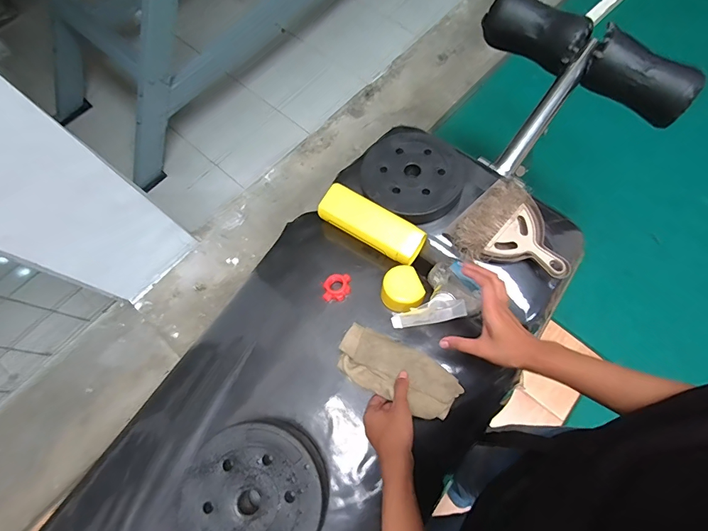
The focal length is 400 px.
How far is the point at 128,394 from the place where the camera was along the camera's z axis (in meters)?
1.266

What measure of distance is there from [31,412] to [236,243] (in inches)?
30.34

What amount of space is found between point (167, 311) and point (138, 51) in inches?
37.43

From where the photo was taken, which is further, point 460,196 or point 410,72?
point 410,72

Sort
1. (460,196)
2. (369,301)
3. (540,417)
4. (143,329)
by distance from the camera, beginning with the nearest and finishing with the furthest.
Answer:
(369,301), (460,196), (540,417), (143,329)

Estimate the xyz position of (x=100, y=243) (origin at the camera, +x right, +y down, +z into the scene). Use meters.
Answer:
(-0.658, -0.058, 1.088)

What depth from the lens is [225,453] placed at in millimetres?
546

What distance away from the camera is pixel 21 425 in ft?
4.094

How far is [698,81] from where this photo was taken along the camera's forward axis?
753 millimetres

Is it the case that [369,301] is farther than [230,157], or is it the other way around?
[230,157]

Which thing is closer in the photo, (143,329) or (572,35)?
(572,35)

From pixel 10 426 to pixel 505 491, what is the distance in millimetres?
1460

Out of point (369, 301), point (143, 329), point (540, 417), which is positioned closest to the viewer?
point (369, 301)

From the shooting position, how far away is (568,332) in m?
1.211

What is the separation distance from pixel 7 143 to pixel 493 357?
971 mm

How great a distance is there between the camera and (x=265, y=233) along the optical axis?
136.5cm

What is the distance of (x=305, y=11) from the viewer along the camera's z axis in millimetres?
2036

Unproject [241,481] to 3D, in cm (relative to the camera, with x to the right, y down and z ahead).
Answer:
(-14.6, 28.3, 53.2)

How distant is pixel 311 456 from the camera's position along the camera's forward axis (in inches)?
20.91

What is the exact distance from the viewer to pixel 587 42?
33.48 inches

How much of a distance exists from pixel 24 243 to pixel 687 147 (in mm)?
1854

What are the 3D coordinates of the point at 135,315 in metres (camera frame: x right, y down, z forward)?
(-0.692, 0.160, 1.323)

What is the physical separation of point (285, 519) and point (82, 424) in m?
1.045
